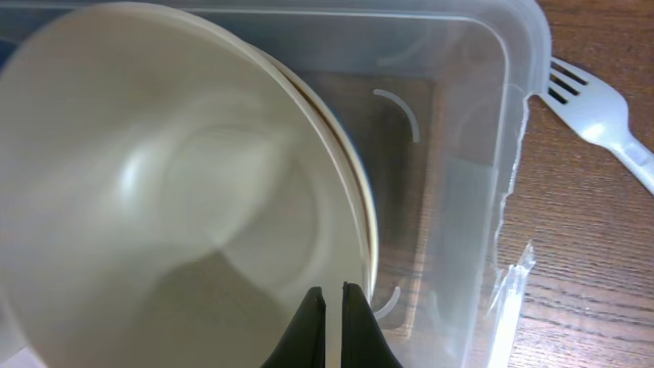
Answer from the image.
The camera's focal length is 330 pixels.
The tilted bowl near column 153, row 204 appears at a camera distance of 0.19 meters.
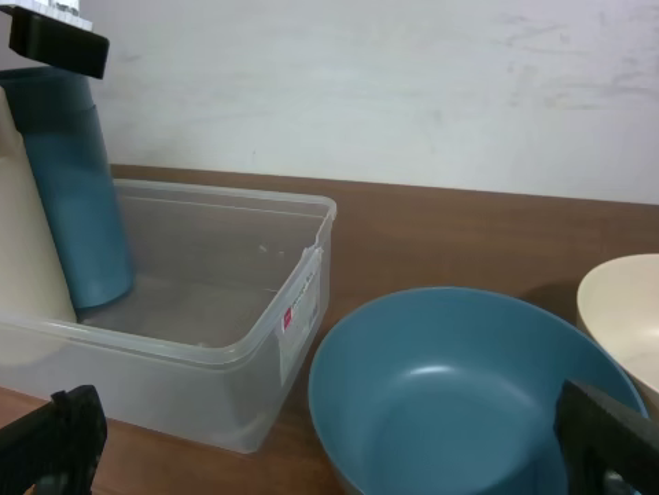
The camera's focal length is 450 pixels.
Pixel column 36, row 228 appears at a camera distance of 0.31 meters.
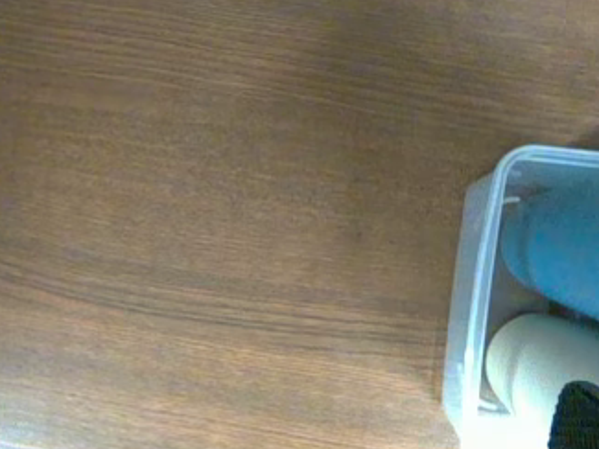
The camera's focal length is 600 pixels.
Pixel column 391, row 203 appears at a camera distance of 0.42 meters.
